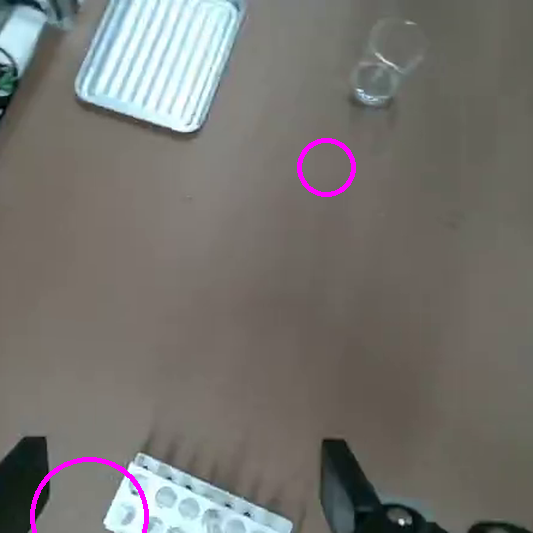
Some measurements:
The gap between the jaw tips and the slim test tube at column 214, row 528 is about 16.0 inches.
